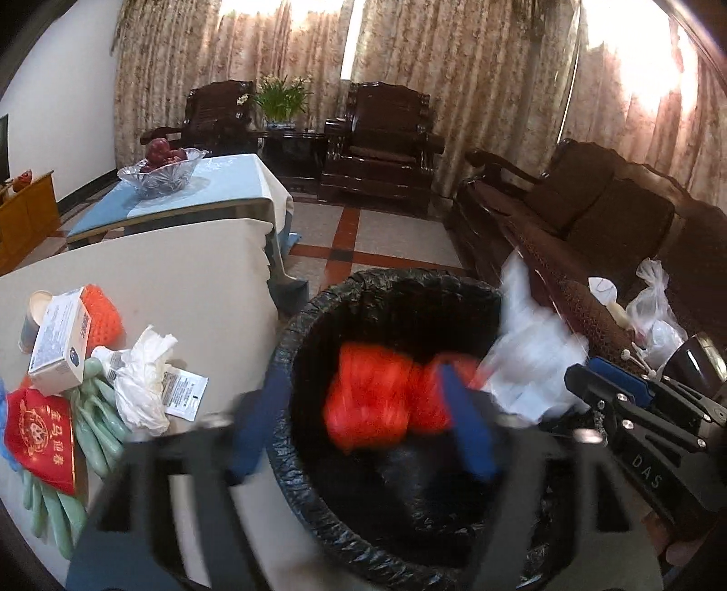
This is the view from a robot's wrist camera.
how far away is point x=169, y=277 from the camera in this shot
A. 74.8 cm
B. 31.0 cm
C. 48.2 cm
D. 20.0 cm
B

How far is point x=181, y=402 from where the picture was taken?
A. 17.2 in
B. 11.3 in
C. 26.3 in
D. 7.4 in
D

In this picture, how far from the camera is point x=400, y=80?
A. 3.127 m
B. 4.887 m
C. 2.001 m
C

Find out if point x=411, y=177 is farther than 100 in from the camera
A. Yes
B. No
B

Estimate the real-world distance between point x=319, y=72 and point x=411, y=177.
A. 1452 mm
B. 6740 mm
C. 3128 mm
A

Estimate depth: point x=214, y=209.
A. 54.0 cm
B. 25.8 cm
A

